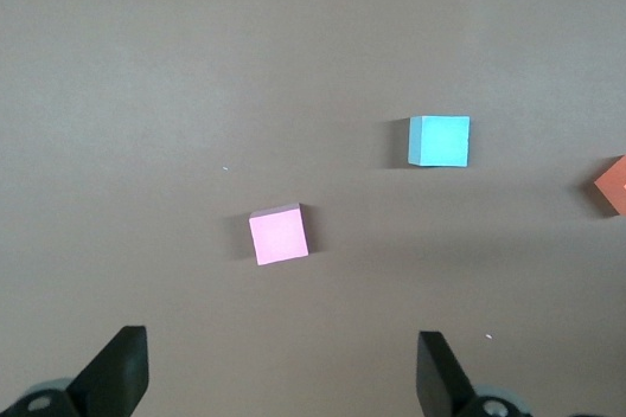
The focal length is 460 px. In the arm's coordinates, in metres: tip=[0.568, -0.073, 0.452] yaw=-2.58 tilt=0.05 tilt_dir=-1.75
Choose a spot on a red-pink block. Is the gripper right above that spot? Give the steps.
Red-pink block: pixel (278, 231)
Where the gripper would land: (292, 216)
Gap right in the picture ≈ -0.018 m
Gap up in the picture ≈ -0.018 m
Picture right, in the arm's axes = (cos(yaw), sin(yaw)) = (cos(-2.58), sin(-2.58)) = (-0.846, -0.533)
Picture up, in the arm's axes = (-sin(yaw), cos(yaw)) = (0.533, -0.846)
Move = gap right × picture right + gap up × picture up = -0.018 × (-0.846, -0.533) + (-0.018) × (0.533, -0.846) = (0.006, 0.025) m
Goal = tip + move = (0.568, -0.073) + (0.006, 0.025) = (0.574, -0.048) m
Length of the move = √(0.006² + 0.025²) = 0.026 m
Lined up (within 0.02 m)? 0.026 ≥ 0.02, so no
